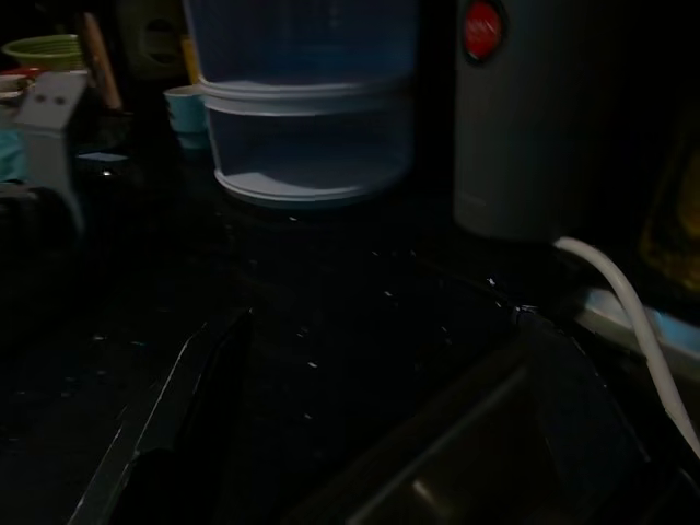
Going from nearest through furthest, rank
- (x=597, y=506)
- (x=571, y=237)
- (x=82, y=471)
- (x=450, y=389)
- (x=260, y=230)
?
(x=597, y=506) < (x=82, y=471) < (x=450, y=389) < (x=571, y=237) < (x=260, y=230)

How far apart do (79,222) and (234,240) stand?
0.377 ft

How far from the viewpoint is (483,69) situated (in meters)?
0.31

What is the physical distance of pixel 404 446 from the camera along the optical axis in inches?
8.03

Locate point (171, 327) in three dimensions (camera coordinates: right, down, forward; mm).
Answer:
(-112, 47, 276)

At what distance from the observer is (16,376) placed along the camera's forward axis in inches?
9.66

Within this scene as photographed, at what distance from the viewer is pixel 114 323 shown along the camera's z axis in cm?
28.3

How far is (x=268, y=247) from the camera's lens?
0.36 meters

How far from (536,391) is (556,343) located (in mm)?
14

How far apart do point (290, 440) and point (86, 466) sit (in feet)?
0.29

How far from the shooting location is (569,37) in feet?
0.89

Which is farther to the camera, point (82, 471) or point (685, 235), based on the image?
point (685, 235)

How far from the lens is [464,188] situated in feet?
1.21

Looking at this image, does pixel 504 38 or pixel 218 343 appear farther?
pixel 504 38

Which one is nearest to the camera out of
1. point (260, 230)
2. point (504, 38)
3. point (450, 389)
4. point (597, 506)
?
point (597, 506)

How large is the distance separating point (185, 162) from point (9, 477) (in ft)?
1.40

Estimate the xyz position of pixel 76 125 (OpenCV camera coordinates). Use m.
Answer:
(-0.181, -0.084, 0.291)

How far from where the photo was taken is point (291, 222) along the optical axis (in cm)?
40.2

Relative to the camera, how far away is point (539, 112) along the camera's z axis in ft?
0.97

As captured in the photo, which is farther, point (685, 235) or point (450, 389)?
point (685, 235)

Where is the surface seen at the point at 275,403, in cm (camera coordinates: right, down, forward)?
(-3.7, 7.5, 21.9)

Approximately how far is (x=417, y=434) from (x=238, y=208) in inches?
11.69

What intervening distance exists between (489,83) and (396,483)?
26.0 cm
